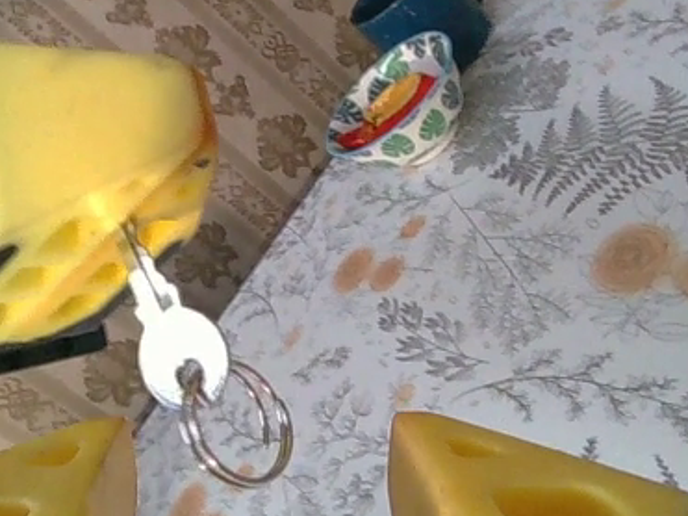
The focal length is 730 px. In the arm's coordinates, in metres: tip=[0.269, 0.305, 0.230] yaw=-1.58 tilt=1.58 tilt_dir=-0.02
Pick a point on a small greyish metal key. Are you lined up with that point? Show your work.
Small greyish metal key: at (173, 351)
Spot straight below the gripper: below the image
Gap right in the image: about -0.012 m
Gap up in the image: about 0.025 m
Image right, in the arm's axes = (cos(yaw), sin(yaw)) = (cos(-1.58), sin(-1.58)) = (-0.009, -1.000)
Image up, in the arm's axes = (-sin(yaw), cos(yaw)) = (1.000, -0.009)
Move = gap right * image right + gap up * image up = -0.012 * (-0.009, -1.000) + 0.025 * (1.000, -0.009) = (0.025, 0.012) m
Target = tip + move = (0.269, 0.305) + (0.025, 0.012) = (0.294, 0.317) m
Distance to move = sqrt(0.025^2 + 0.012^2) = 0.028 m
Lined up (within 0.02 m)? 0.028 >= 0.02, so no
